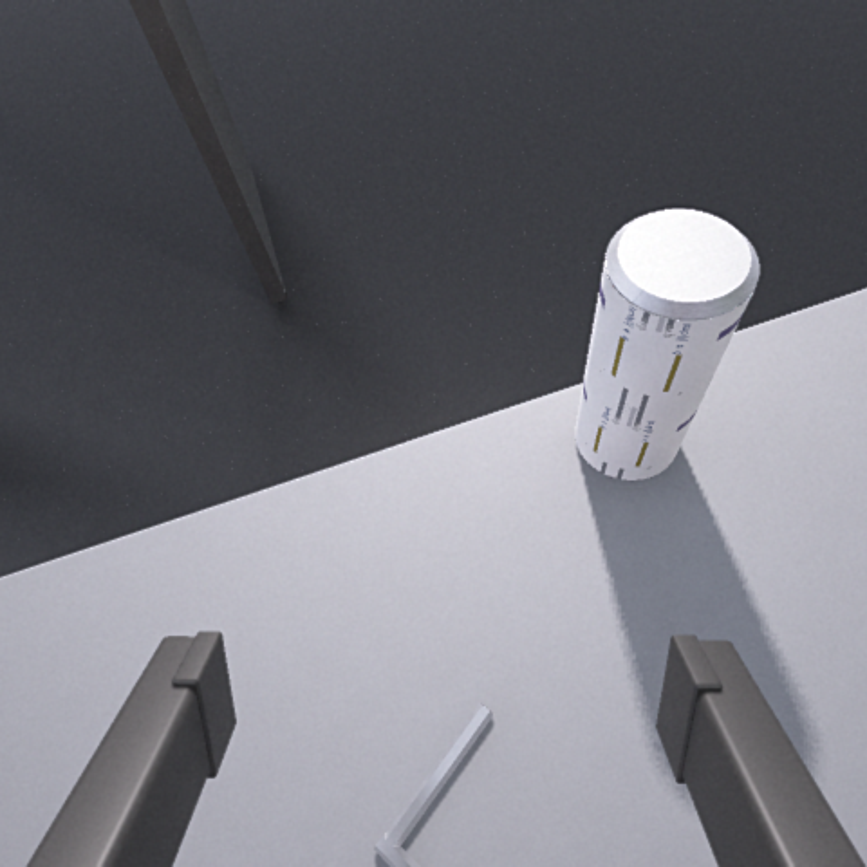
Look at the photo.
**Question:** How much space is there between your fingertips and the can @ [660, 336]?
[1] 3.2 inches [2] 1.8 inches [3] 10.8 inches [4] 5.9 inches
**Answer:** [4] 5.9 inches

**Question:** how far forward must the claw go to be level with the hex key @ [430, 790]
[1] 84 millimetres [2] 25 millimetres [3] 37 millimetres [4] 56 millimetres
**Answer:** [1] 84 millimetres

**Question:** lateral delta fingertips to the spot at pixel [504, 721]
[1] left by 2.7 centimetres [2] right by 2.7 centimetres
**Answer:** [2] right by 2.7 centimetres

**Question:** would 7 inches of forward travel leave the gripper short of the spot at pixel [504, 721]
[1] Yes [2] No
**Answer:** [2] No

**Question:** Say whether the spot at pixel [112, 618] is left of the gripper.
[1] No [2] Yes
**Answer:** [2] Yes

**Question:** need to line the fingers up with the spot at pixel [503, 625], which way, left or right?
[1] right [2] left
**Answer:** [1] right

